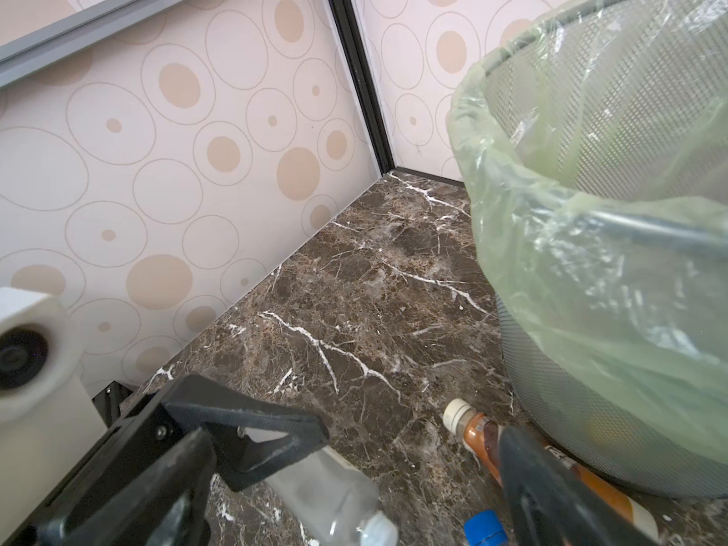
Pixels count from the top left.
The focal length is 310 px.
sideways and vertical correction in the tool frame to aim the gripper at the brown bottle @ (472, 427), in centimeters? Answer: right: 11.5 centimeters; down: 17.1 centimeters
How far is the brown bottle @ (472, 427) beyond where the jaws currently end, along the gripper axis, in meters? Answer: ~0.136 meters
